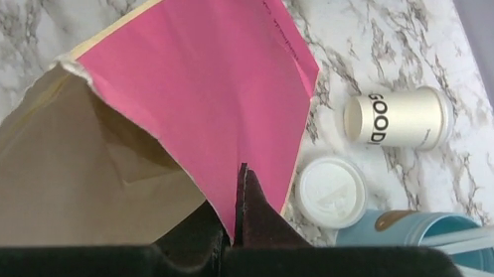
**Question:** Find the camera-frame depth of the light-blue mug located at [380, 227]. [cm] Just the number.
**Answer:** 44.5

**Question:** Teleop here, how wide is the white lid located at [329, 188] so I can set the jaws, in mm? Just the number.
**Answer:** 92

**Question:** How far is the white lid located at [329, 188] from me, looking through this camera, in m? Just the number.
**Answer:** 0.502

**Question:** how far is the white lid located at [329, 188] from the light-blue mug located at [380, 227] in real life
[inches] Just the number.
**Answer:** 3.3

